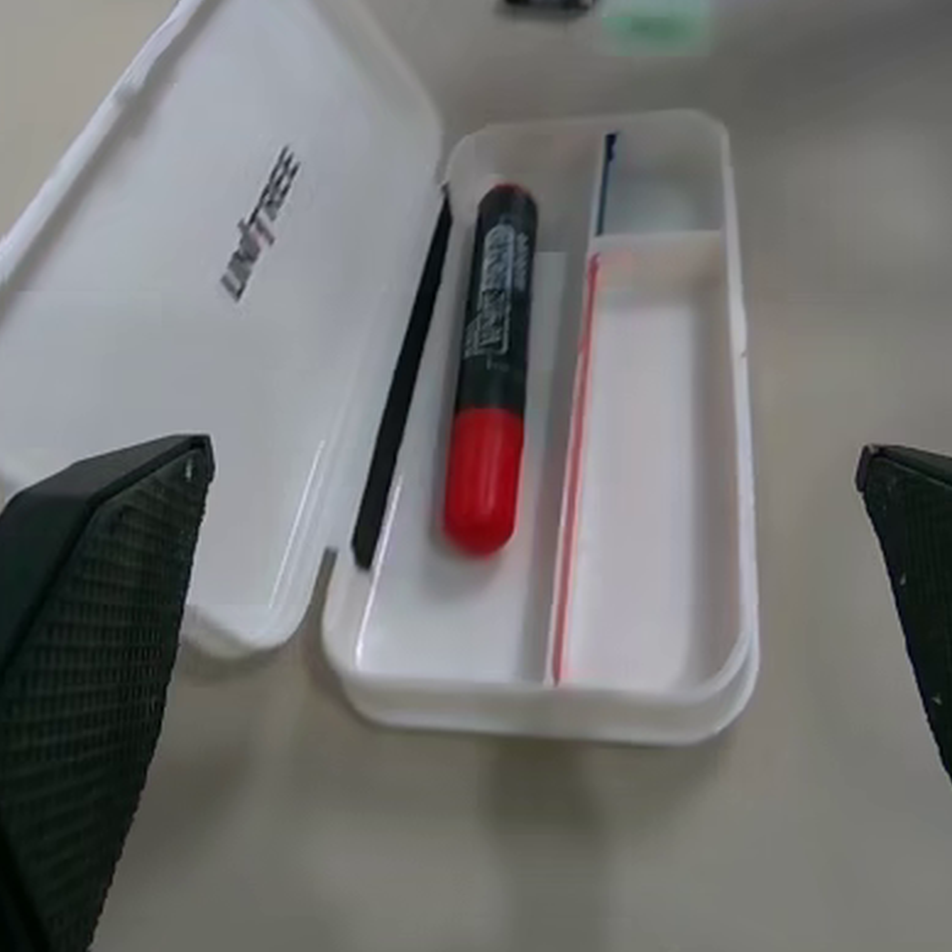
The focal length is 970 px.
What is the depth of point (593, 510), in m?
0.22
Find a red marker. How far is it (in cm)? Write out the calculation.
Location: (493, 360)
Endpoints: (462, 366), (525, 372)
Apparent size = √((525 - 462)² + (372 - 366)²) = 63 px
Physical size ≈ 1.6 cm
Depth = focal length · physical size / apparent size = 970 · 1.6 / 63 = 24.6 cm
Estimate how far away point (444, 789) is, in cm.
18.2
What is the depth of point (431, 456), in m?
0.24
